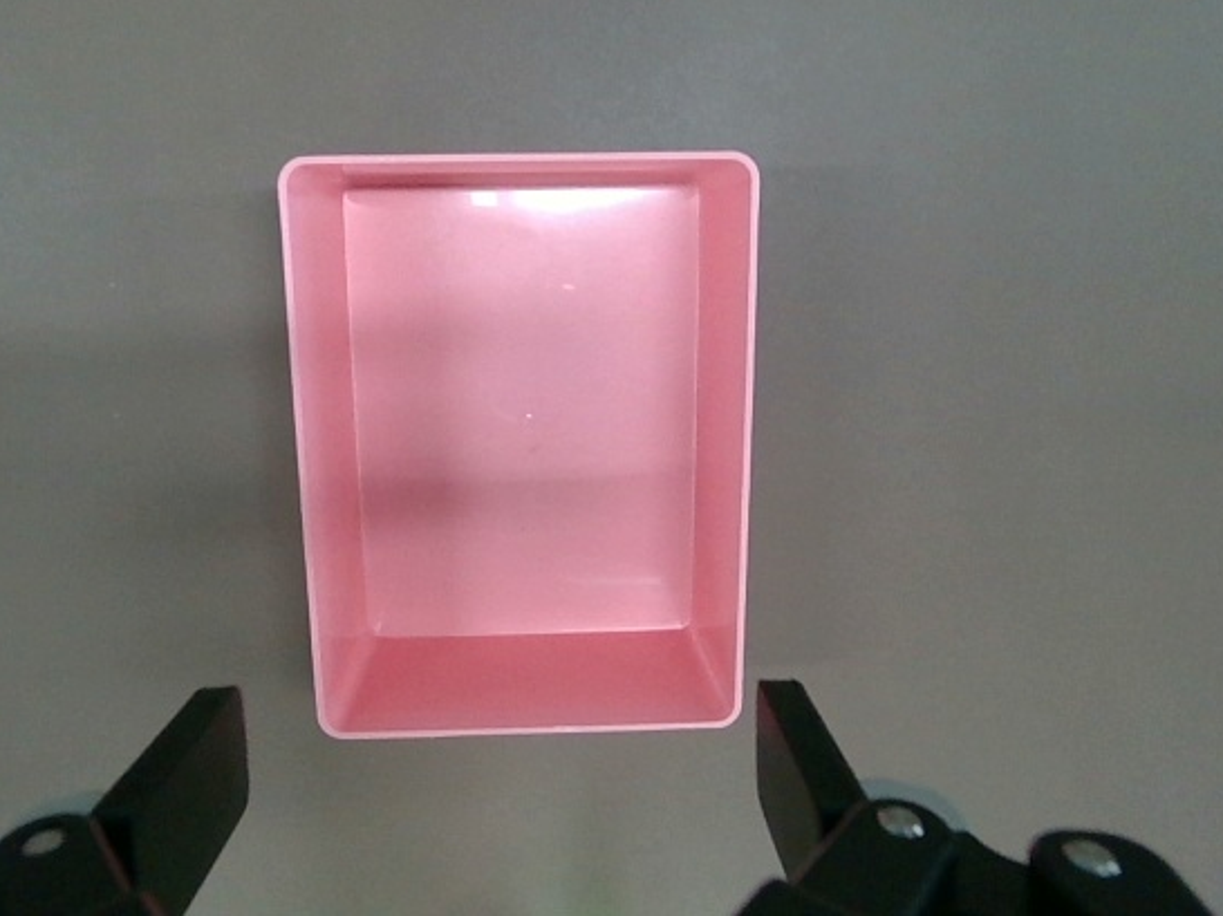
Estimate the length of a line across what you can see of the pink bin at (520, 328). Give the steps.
Actual size ≈ 24.4 cm
Opposite edges: (300, 447), (750, 441)
Size in the image = √((750 - 300)² + (447 - 441)²) = 450 px
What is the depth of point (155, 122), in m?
0.52
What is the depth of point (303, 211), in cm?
45.7
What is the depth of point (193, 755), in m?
0.13
